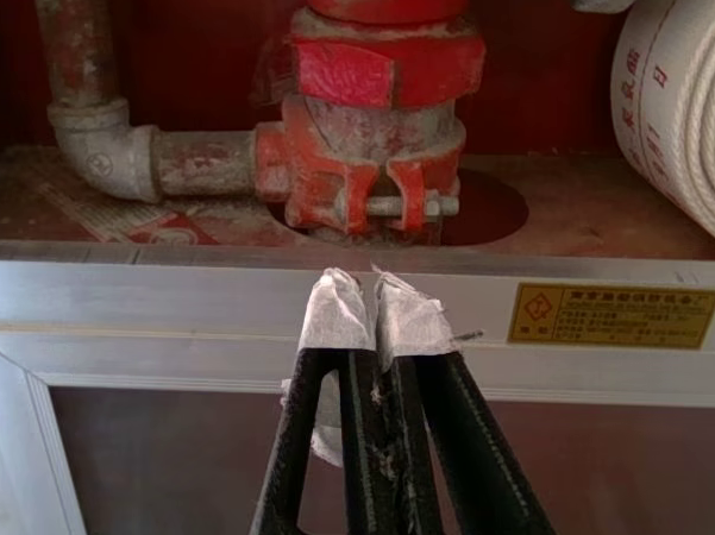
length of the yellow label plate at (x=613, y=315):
9.4 cm
